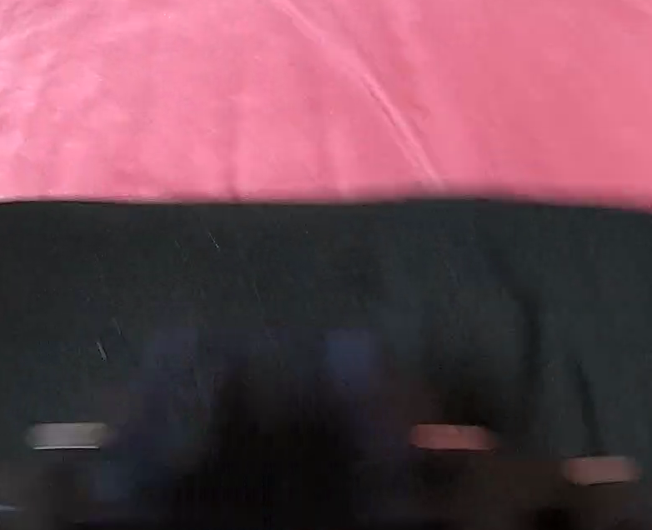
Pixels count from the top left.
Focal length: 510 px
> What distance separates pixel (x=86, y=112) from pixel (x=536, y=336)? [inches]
12.2in
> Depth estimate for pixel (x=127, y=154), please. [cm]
29.6cm
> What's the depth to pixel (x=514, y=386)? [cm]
19.5cm
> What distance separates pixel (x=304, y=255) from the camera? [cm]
23.5cm
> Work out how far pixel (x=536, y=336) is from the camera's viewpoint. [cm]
20.3cm
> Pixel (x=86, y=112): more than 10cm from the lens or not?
Yes
